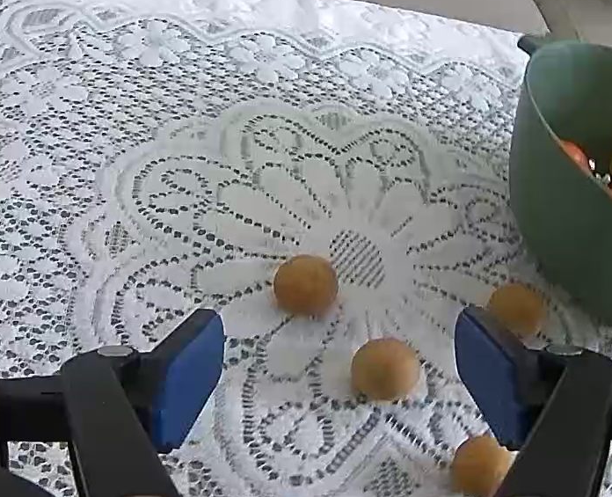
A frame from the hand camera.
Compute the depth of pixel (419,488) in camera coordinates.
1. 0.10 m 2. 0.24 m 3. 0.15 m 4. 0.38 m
2. 0.24 m
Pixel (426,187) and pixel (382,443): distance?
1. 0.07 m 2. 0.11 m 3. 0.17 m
3. 0.17 m
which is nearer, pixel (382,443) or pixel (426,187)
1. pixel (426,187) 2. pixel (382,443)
2. pixel (382,443)
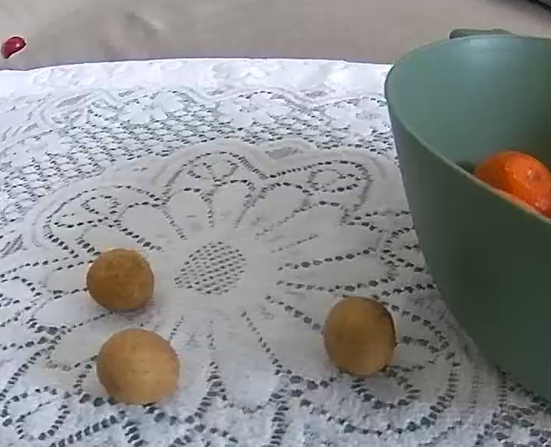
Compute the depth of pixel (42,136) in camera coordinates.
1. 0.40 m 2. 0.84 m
1. 0.40 m
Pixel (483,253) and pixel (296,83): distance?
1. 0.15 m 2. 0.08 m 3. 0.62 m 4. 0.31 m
4. 0.31 m
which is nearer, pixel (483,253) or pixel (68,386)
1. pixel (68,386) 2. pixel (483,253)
2. pixel (483,253)
